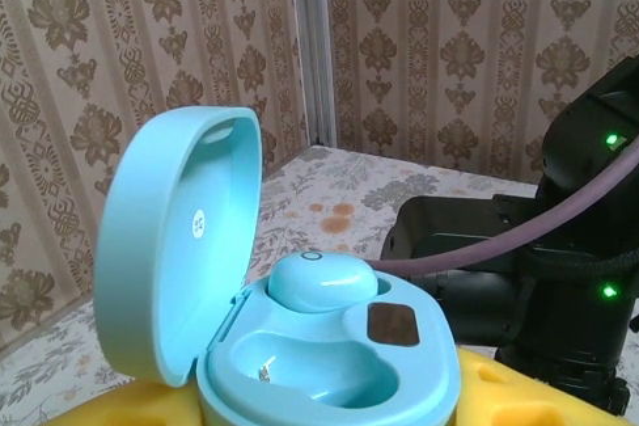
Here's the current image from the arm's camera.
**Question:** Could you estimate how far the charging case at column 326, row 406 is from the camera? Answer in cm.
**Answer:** 6.3 centimetres.

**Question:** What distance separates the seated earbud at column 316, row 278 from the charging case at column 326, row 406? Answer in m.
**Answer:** 0.031 metres.

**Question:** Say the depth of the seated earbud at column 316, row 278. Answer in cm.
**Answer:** 9.2 centimetres.

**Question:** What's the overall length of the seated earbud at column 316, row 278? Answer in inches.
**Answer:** 0.8 inches.

